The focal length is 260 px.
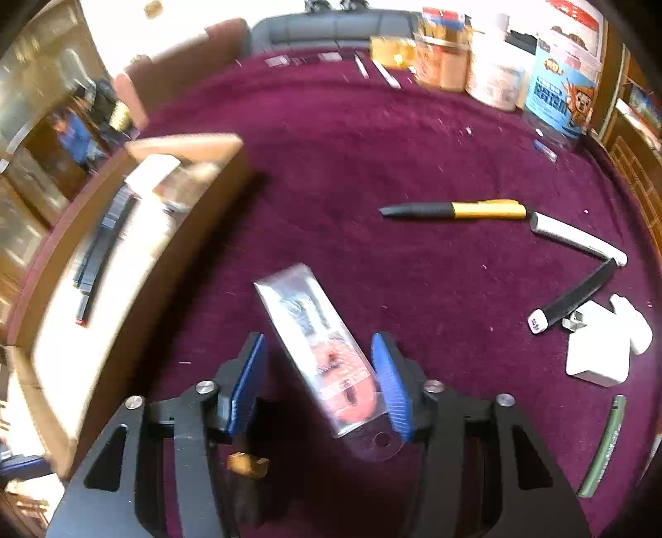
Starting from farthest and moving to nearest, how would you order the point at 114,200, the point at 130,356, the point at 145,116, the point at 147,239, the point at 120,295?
the point at 145,116 > the point at 114,200 > the point at 147,239 > the point at 120,295 > the point at 130,356

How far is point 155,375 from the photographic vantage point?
0.425 feet

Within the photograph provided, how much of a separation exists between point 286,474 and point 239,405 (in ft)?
0.215

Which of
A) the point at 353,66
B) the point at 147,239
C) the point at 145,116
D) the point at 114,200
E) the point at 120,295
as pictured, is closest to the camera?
the point at 120,295

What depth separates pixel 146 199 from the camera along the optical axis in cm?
20.4

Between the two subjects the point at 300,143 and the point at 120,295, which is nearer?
the point at 120,295

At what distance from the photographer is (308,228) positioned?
6.67 inches

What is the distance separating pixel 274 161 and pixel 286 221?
0.253 feet

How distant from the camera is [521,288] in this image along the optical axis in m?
0.126

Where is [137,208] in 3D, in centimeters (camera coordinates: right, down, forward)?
(-18.7, -6.5, 21.0)

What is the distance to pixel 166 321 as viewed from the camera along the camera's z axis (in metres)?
0.148

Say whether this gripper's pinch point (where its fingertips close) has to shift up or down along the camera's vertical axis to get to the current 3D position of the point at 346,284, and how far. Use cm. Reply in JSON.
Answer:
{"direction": "up", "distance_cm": 2.9}

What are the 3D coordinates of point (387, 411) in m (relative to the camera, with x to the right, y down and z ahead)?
(0.034, 0.069, 0.108)

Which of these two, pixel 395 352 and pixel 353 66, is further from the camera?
pixel 353 66

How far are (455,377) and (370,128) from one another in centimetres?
23.2

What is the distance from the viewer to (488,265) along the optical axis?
0.138 meters

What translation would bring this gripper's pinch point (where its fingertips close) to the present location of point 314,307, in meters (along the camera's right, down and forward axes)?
(-0.003, -0.017, 0.011)

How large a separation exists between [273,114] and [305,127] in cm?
6.6

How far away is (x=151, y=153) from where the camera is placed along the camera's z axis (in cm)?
22.5

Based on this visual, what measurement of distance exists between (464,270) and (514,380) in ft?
0.248

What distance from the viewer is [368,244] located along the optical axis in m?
0.157

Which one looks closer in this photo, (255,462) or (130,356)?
(255,462)

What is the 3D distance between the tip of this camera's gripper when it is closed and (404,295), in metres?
0.054

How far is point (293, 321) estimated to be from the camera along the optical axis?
0.448 ft

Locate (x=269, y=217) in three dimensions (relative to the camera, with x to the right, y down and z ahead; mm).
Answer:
(-35, -39, 179)

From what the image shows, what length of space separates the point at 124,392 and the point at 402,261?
20.1 centimetres

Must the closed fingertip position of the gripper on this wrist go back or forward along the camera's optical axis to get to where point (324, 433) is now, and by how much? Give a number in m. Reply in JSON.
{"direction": "back", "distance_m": 0.022}
